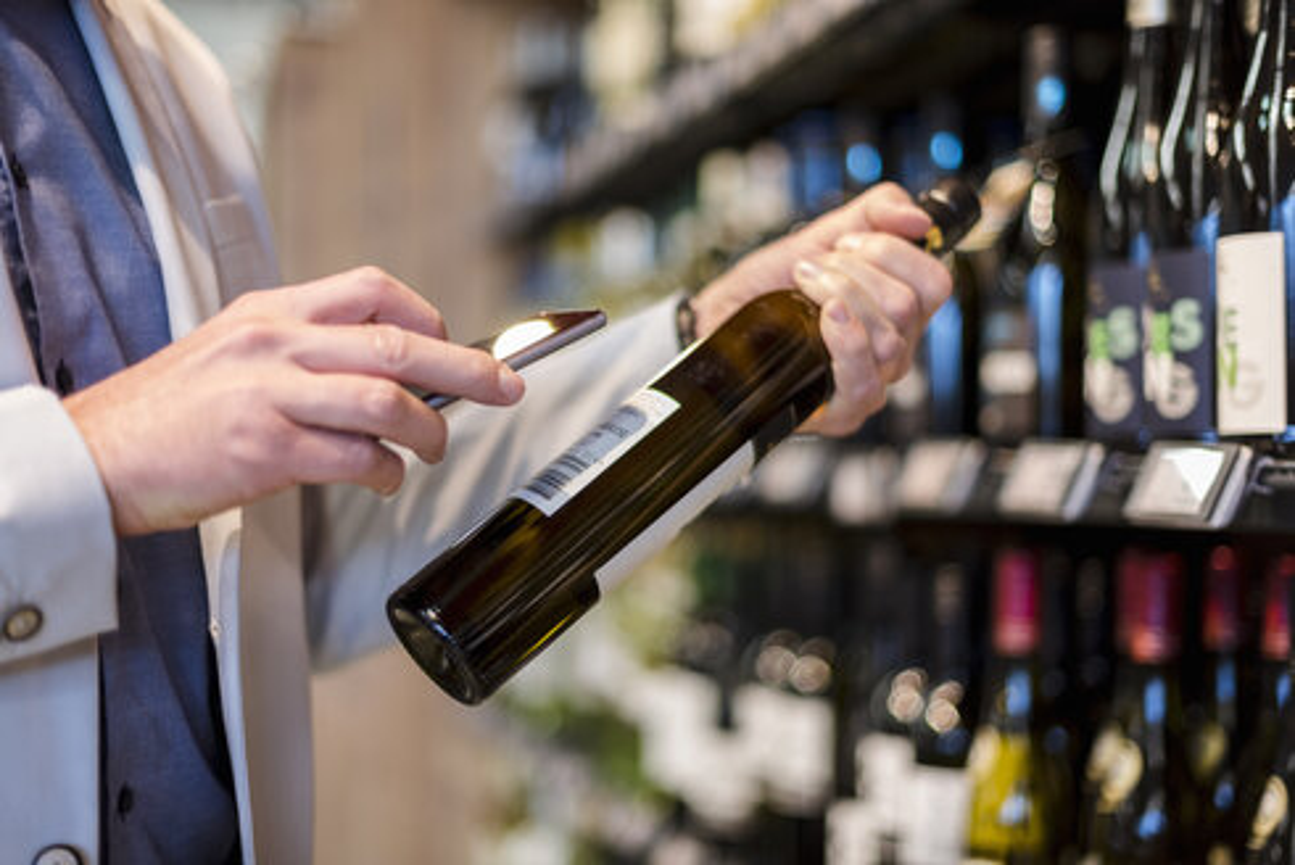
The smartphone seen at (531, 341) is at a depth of 87 centimeters.
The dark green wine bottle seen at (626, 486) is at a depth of 89 centimeters.
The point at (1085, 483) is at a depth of 104 centimeters.
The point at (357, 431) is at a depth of 81 centimeters.
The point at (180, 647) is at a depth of 99 centimeters.
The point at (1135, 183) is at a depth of 110 centimeters.
